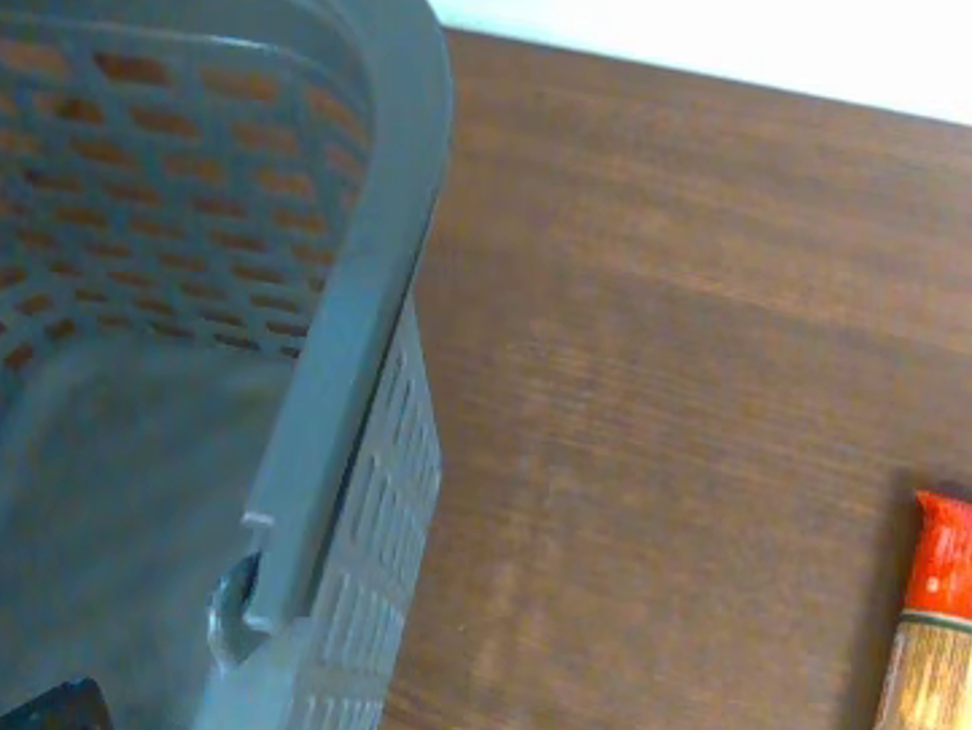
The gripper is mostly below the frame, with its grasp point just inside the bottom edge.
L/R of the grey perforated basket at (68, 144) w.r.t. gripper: Left.
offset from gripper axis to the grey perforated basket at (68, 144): Left: 6.8 inches / up: 0.9 inches.
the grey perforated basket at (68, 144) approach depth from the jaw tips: 9.9 inches.
